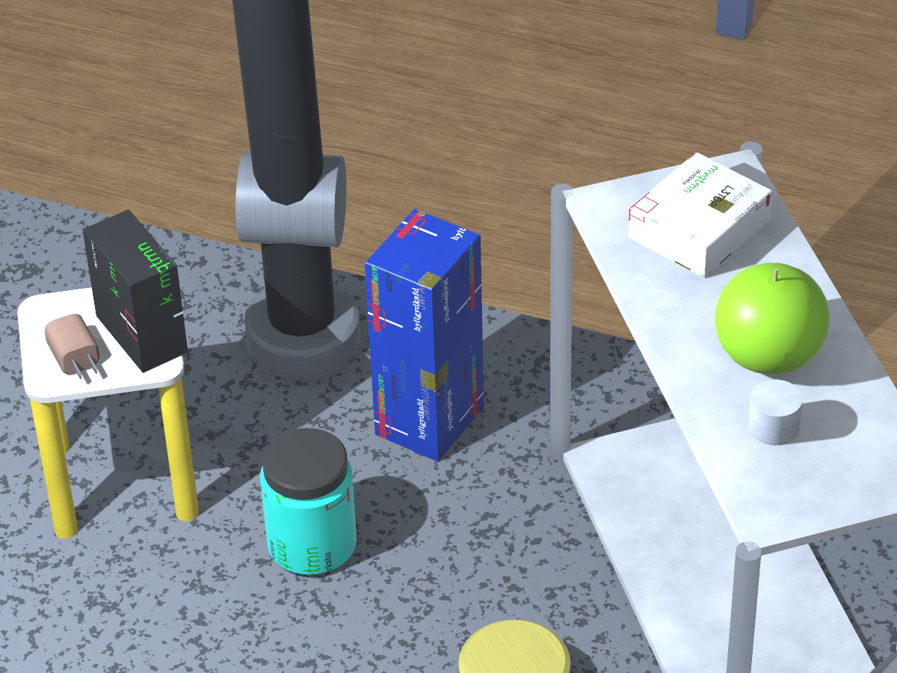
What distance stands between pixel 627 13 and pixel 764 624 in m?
1.77

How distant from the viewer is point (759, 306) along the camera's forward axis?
186.1 cm

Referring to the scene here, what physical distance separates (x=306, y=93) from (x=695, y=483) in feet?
1.47

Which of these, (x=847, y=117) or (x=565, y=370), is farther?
(x=847, y=117)

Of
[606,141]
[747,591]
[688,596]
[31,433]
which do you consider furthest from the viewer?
[606,141]

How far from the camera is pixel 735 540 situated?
217.2 cm

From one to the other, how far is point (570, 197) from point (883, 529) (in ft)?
1.29

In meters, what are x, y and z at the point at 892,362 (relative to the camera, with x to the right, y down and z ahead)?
(0.531, 0.031, 3.254)

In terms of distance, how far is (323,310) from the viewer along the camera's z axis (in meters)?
2.30

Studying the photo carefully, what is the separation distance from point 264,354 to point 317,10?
1.53 metres

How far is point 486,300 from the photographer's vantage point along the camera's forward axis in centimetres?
334.7

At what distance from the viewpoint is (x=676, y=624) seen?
2.11 metres

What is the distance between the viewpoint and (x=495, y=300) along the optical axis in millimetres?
3345

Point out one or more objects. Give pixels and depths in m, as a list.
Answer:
- jar (308,501): 2.105 m

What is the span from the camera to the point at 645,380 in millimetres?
2314

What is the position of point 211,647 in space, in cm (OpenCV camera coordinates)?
(-18.4, 24.2, 211.7)

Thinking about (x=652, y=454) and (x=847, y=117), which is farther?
(x=847, y=117)

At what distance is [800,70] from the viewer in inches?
143.72
